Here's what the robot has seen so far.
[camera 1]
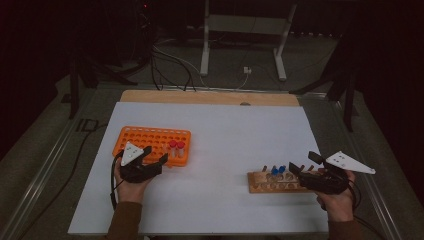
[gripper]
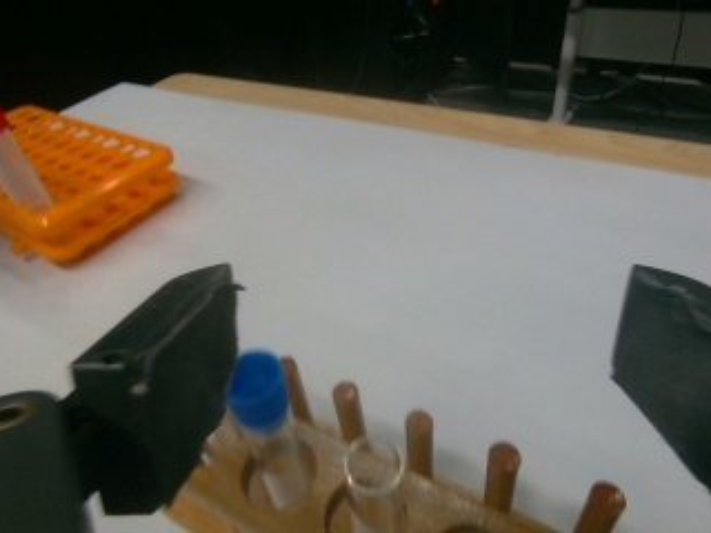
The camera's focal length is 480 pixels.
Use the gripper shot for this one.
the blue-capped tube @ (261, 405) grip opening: 13 millimetres
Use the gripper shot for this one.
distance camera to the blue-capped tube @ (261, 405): 119 millimetres
